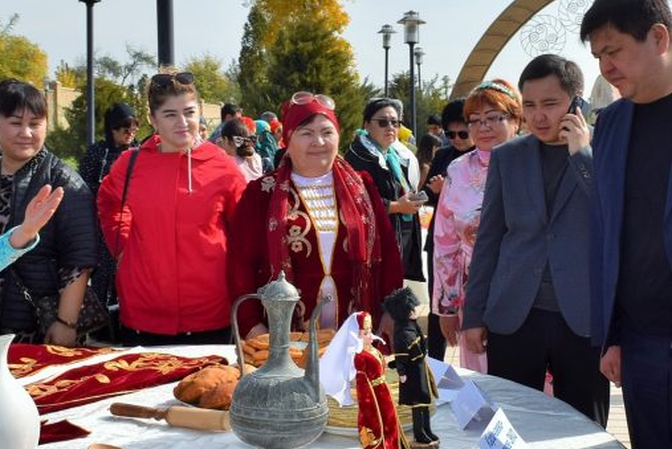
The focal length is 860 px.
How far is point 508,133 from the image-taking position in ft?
12.9

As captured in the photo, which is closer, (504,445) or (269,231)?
(504,445)

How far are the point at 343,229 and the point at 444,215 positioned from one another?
3.21 feet

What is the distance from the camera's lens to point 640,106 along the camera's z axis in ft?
9.14

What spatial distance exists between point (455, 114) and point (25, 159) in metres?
3.52

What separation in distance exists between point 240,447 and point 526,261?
1476mm

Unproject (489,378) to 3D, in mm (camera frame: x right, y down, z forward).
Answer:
(477, 475, 2636)

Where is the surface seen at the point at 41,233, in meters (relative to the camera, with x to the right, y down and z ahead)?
(-1.18, 0.04, 3.52)

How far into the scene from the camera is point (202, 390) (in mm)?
2244

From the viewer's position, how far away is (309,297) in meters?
3.27

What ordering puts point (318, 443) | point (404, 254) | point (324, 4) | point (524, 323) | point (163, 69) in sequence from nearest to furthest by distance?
point (318, 443), point (524, 323), point (163, 69), point (404, 254), point (324, 4)

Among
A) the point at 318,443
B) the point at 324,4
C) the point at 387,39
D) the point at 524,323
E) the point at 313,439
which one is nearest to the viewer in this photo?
the point at 313,439

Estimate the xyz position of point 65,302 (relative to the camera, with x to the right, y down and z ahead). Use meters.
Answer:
(-1.09, 0.32, 3.53)

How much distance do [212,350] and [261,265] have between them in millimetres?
450

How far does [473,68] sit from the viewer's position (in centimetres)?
1252

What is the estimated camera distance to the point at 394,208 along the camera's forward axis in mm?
5792

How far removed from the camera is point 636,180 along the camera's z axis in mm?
2707

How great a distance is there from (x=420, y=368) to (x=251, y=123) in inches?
458

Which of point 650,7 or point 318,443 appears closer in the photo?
point 318,443

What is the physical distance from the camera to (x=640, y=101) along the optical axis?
2754 millimetres

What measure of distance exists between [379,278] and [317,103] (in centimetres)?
72

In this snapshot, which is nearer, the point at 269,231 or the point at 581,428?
the point at 581,428

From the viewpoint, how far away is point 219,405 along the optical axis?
2.21m
